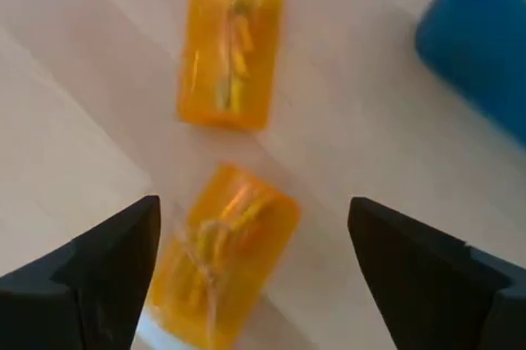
Input: From fingertips to the blue bin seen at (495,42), what's the distance? Give it in cm. No need to be exact.
Output: 10
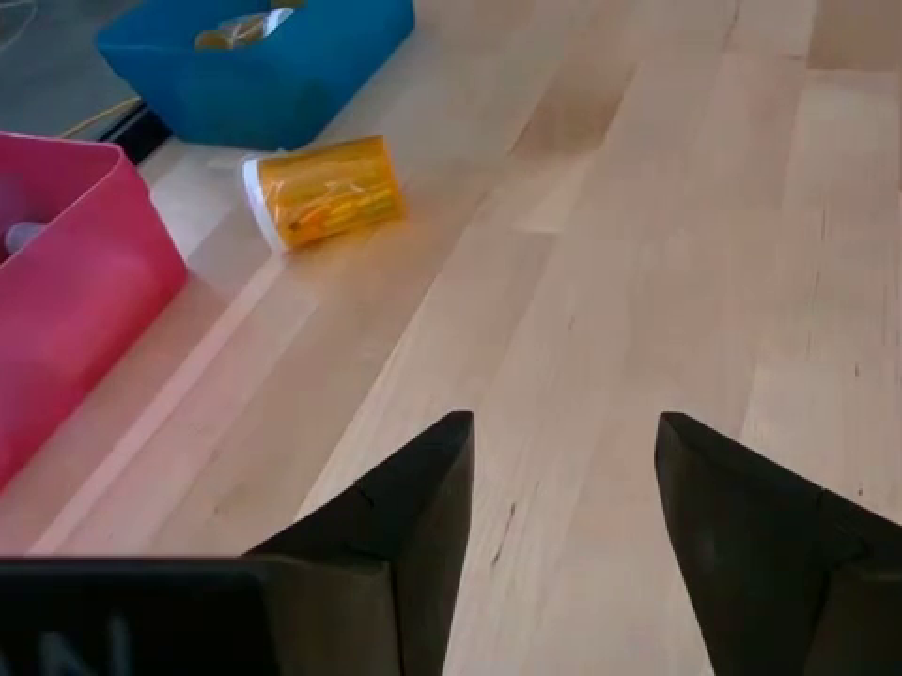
Input: From fingertips to the pink bin seen at (4,365), what's the distance? Give it in cm. No need to be exact.
Output: 24
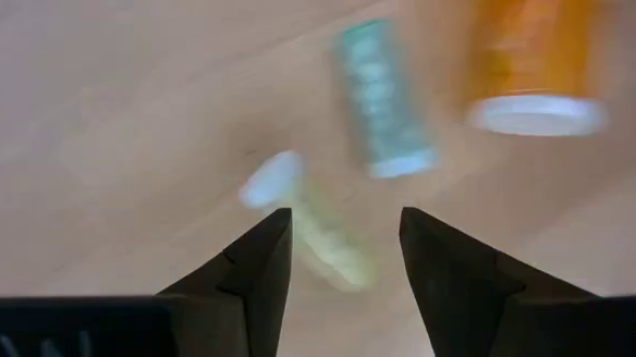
Input: From fingertips to the white cap seen at (272,181), what's the distance? Give it in cm. No need to be exact.
Output: 6
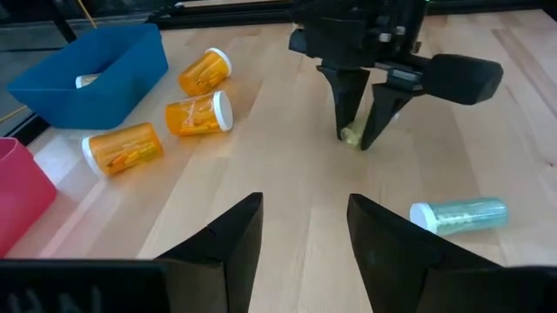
Input: From fingertips to the pink bin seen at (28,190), what's the distance? Give it in cm. No need to be exact.
Output: 30
